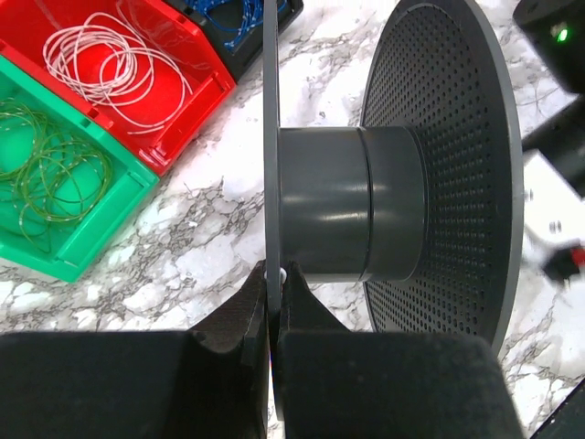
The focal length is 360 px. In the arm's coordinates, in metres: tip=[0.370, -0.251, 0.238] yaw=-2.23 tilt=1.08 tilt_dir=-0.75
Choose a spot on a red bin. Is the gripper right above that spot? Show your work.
Red bin: pixel (29, 22)
Where the gripper would land: (253, 285)
Error right in the picture ~ -0.205 m
Error up in the picture ~ 0.226 m
Picture right, in the arm's axes = (cos(yaw), sin(yaw)) = (cos(-2.23), sin(-2.23)) = (-0.612, -0.790)
Picture up, in the arm's axes = (-sin(yaw), cos(yaw)) = (0.790, -0.612)
Move = error right * picture right + error up * picture up = -0.205 * (-0.612, -0.790) + 0.226 * (0.790, -0.612) = (0.304, 0.024) m
Target = tip + move = (0.370, -0.251) + (0.304, 0.024) = (0.674, -0.227) m
Length of the move = sqrt(0.304**2 + 0.024**2) = 0.305 m
Lined up (within 0.02 m)? 0.305 >= 0.02, so no
